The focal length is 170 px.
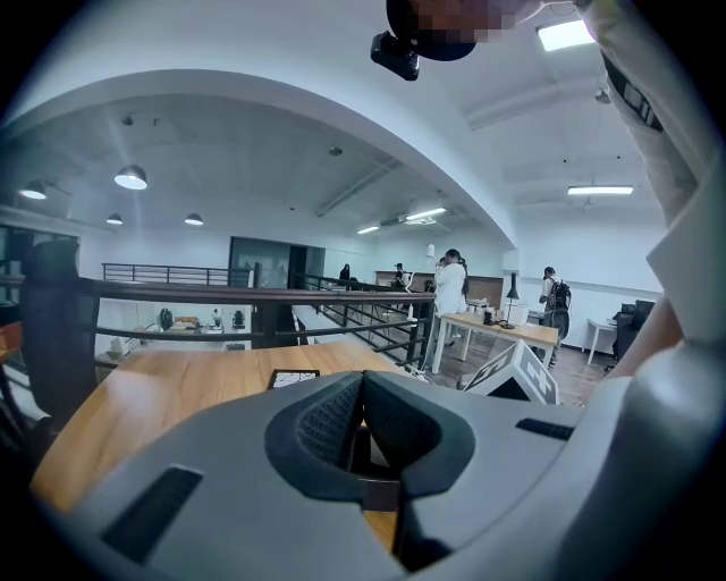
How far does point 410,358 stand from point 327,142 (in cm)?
375.7

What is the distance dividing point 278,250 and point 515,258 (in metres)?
7.17

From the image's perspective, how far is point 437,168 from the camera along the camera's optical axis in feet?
4.59

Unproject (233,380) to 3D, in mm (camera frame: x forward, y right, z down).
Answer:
(425, -408, 289)

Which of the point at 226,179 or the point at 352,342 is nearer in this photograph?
the point at 352,342

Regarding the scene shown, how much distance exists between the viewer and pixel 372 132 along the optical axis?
3.450ft

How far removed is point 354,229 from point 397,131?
5.37 metres

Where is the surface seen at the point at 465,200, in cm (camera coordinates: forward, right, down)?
(189.5, 133.4, -115.6)

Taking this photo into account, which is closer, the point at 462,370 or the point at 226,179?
the point at 462,370

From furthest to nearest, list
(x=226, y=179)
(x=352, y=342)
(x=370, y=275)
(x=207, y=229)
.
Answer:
(x=370, y=275) > (x=207, y=229) > (x=226, y=179) > (x=352, y=342)

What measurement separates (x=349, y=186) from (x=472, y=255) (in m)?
4.03

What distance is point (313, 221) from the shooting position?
18.739 feet

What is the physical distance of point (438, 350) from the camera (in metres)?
2.00

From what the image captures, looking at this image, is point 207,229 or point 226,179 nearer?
point 226,179

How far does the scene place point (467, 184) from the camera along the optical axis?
173.0 centimetres

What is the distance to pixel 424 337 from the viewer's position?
5.089 feet

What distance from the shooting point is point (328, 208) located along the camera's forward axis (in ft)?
17.43

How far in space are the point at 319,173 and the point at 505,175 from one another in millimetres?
4281

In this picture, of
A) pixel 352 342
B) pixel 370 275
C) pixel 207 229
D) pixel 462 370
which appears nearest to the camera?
pixel 352 342

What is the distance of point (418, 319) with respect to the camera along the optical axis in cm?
148.2

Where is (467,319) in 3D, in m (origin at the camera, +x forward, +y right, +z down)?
(1.797, 1.216, 0.355)

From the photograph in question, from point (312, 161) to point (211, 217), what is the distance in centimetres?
365.2

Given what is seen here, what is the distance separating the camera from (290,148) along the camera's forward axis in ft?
8.93
